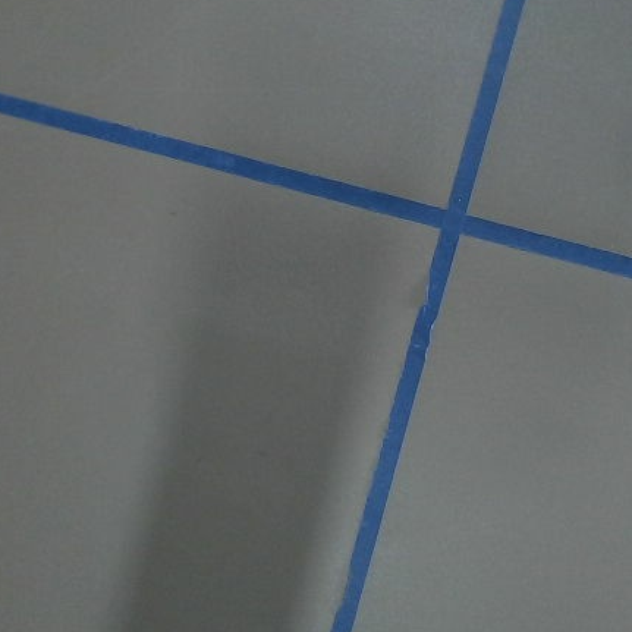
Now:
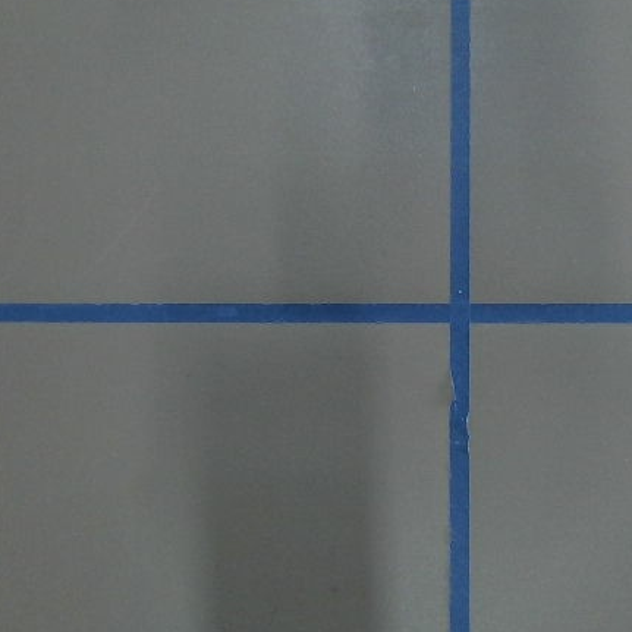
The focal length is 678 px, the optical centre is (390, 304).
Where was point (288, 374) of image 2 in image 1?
[269, 237]
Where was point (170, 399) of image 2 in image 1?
[149, 232]
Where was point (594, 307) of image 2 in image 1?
[587, 249]
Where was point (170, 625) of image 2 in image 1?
[98, 446]
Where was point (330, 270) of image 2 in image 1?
[337, 145]
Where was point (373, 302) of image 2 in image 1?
[371, 188]
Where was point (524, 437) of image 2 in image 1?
[482, 358]
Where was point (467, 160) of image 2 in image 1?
[502, 70]
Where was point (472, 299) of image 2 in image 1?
[469, 211]
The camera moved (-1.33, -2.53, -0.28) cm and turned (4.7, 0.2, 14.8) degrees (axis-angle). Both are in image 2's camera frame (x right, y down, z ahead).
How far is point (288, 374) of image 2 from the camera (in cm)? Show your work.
Same point in image 1: (269, 237)
Lens distortion: small
Corrected for the turn = (269, 237) rotated by (-4.7, -0.2, -14.8) degrees = (261, 325)
Disparity in y = 325 − 374 = -49 px
Pixels from centre = 325 − 304 = 21 px
Depth = (focal length × move down − pixels from centre × move ahead) / disparity = (678 × (-2.53) − 21 × (-0.28)) / (-49) = (-1715.34 − (-5.88)) / (-49) = -1709.46 / (-49) = 34.9 cm
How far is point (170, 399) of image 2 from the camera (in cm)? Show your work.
Same point in image 1: (149, 232)
Lens distortion: small
Corrected for the turn = (149, 232) rotated by (-4.7, -0.2, -14.8) degrees = (143, 351)
Disparity in y = 351 − 399 = -48 px
Pixels from centre = 351 − 304 = 47 px
Depth = (focal length × move down − pixels from centre × move ahead) / disparity = (678 × (-2.53) − 47 × (-0.28)) / (-48) = (-1715.34 − (-13.16)) / (-48) = -1702.18 / (-48) = 35.5 cm
